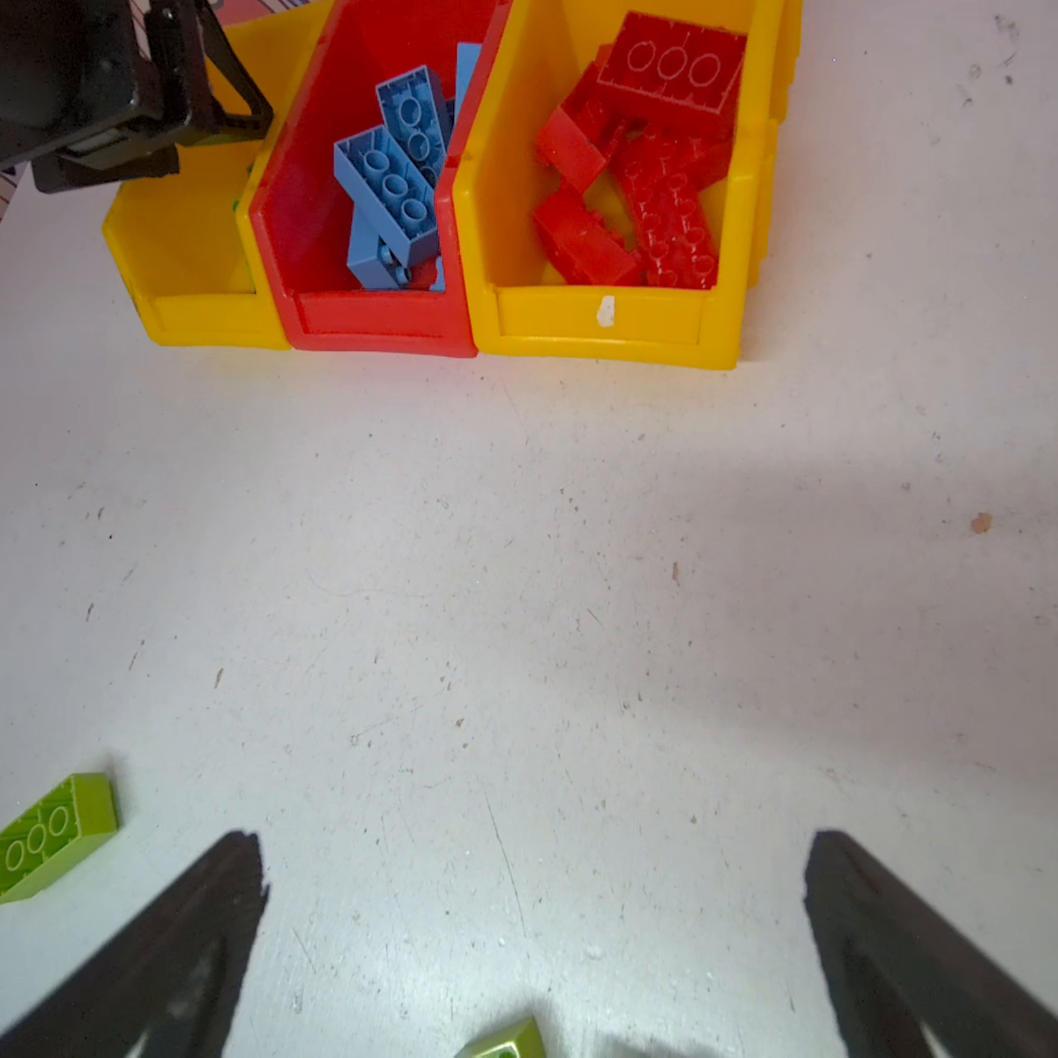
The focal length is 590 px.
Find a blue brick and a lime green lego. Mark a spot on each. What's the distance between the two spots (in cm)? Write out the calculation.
Blue brick: pixel (380, 178), depth ~ 31.3 cm
Lime green lego: pixel (69, 824), depth ~ 30.0 cm
Offset in the image plane ~ 34.9 cm
Depth offset = 31.3 - 30.0 = 1.3 cm
Distance = sqrt(offset in the image plane**2 + depth offset**2) = sqrt(34.9**2 + 1.3**2) = 34.9 cm
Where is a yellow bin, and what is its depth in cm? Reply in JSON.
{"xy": [533, 317], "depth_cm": 26.6}
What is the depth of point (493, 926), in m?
0.23
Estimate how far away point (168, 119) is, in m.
0.26
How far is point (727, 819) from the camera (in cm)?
21.6
